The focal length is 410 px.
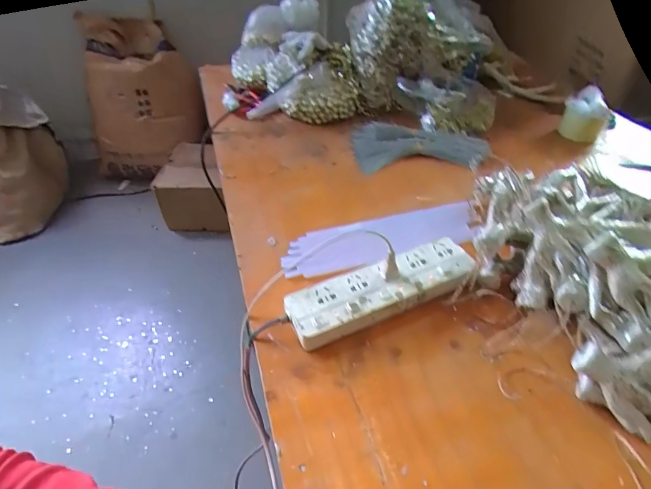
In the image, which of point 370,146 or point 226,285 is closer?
point 370,146

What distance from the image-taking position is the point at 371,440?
1.322ft

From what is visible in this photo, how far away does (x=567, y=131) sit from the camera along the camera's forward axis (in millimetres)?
910

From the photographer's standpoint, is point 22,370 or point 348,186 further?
point 22,370

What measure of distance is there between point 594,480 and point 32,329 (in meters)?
1.48

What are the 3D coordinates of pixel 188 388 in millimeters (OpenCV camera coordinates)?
(-365, 383, 1097)

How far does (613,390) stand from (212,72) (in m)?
1.01

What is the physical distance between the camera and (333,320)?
0.47m

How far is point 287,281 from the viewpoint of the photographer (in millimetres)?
567

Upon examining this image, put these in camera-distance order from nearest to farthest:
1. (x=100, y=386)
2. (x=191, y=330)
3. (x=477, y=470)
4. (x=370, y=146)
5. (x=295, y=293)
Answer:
(x=477, y=470) → (x=295, y=293) → (x=370, y=146) → (x=100, y=386) → (x=191, y=330)

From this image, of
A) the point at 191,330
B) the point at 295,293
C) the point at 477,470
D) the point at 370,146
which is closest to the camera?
the point at 477,470

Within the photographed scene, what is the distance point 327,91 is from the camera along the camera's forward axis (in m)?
0.93

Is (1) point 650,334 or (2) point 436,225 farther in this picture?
(2) point 436,225

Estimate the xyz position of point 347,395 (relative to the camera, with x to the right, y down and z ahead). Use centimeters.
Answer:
(2.3, 15.9, 43.4)

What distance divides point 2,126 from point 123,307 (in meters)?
0.83

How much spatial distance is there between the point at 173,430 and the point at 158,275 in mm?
596

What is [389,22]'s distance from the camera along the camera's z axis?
0.91 meters

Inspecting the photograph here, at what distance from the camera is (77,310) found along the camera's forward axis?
132.2 cm

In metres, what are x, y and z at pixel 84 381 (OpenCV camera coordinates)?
(-0.660, 0.375, 1.127)

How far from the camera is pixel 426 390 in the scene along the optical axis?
0.44 metres

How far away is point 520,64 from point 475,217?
767mm

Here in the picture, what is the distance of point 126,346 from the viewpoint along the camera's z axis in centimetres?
122.0

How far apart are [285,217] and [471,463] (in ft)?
1.54
